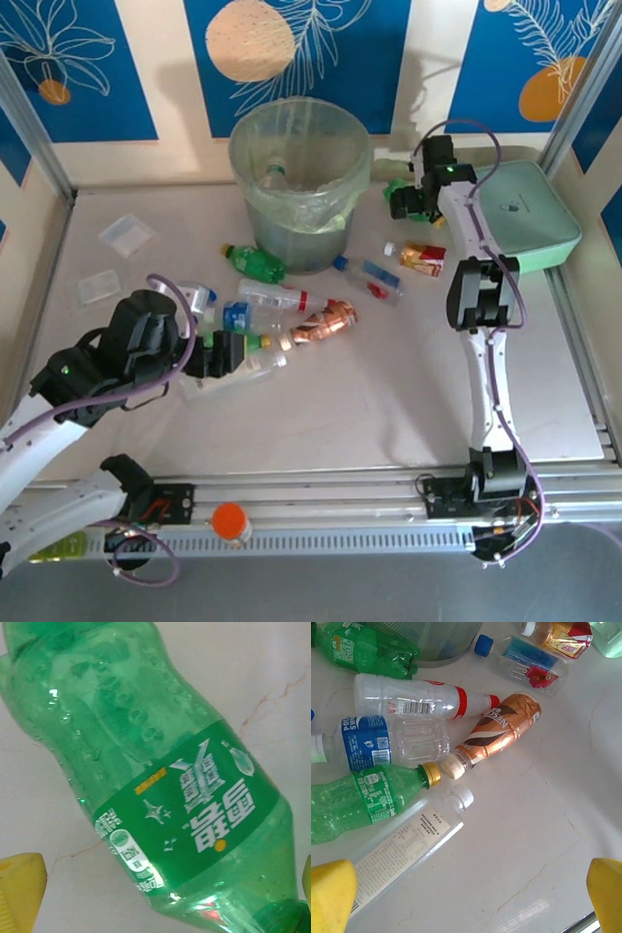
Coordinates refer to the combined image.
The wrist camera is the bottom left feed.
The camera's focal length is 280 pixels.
- By how much, and which way, is the green bottle at (157, 774) off to the side of the gripper, in centimetres? Answer in a sentence.
- Taken left-right from the claw, the green bottle at (157, 774) is located 0.5 cm left.
- Relative to the claw's center line in the wrist camera, how far up or down is the green bottle at (157, 774), in centimetres? Answer in a sentence.
- In gripper coordinates, the vertical delta from the gripper's pointing axis to the green bottle at (157, 774) is 3.5 cm up.
